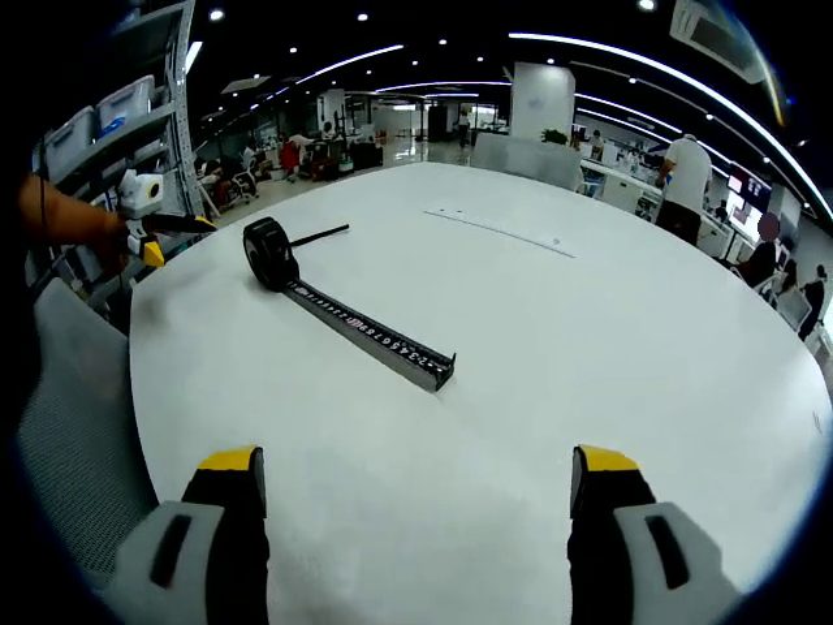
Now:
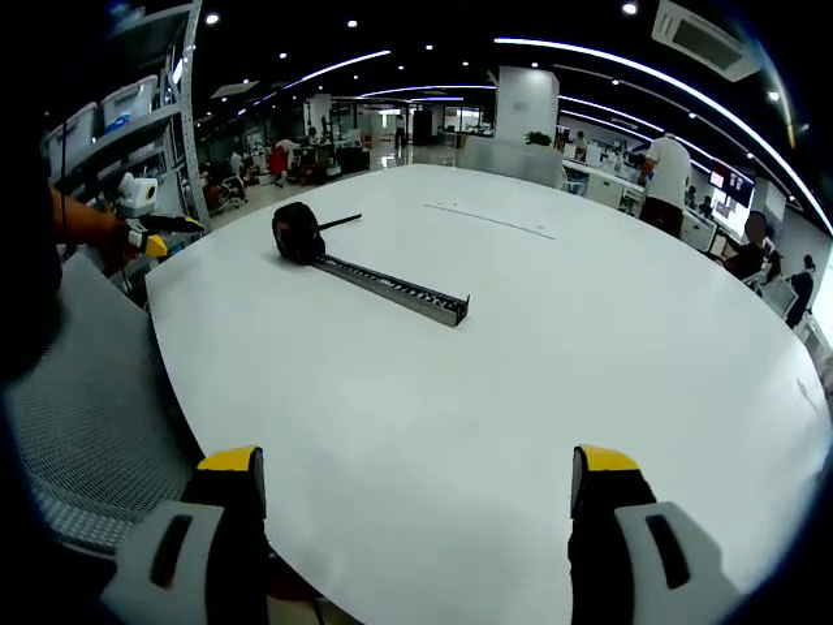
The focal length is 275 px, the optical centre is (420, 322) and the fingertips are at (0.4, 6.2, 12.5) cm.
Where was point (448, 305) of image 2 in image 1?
[429, 361]
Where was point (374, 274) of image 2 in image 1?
[346, 310]
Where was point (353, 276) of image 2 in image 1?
[323, 311]
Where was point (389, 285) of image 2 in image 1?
[361, 328]
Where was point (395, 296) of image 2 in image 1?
[364, 343]
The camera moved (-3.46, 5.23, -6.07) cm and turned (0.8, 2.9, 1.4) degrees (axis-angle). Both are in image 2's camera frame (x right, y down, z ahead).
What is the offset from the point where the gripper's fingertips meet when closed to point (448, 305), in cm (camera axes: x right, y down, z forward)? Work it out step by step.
Same point in image 1: (429, 361)
Lens distortion: small
Corrected for the turn = (429, 361) rotated by (-0.8, -2.9, -1.4) degrees = (416, 365)
Shift in y = 365 - 305 = 60 px
Pixels from centre = 365 - 322 = 43 px
Depth = (focal length * move down - pixels from centre * move ahead) / shift = (275 * 5.23 - 43 * (-6.07)) / 60 = (1438.25 - (-261.01)) / 60 = 1699.26 / 60 = 28.3 cm
Right of the camera = (x - centre x) * depth / focal length = (448 - 420) * 28.3 / 275 = 2.9 cm
Down from the camera = (y - centre y) * depth / focal length = (305 - 322) * 28.3 / 275 = -1.7 cm
From the fingertips = (right, down, depth) - fingertips = (2.9, -1.7, 28.3) - (0.4, 6.2, 12.5) = (2.5, -7.9, 15.8) cm
Between the fingers? no
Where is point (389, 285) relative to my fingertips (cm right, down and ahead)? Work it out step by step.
Same point in image 1: (361, 328)
Lens distortion: small
Corrected for the turn = (361, 328) rotated by (-0.8, -2.9, -1.4) degrees = (346, 334)
Shift in y = 334 - 285 = 49 px
Pixels from centre = 334 - 322 = 12 px
Depth = (focal length * move down - pixels from centre * move ahead) / shift = (275 * 5.23 - 12 * (-6.07)) / 49 = (1438.25 - (-72.84)) / 49 = 1511.09 / 49 = 30.8 cm
Right of the camera = (x - centre x) * depth / focal length = (389 - 420) * 30.8 / 275 = -3.5 cm
Down from the camera = (y - centre y) * depth / focal length = (285 - 322) * 30.8 / 275 = -4.1 cm
From the fingertips = (right, down, depth) - fingertips = (-3.5, -4.1, 30.8) - (0.4, 6.2, 12.5) = (-3.9, -10.3, 18.3) cm
Between the fingers? no
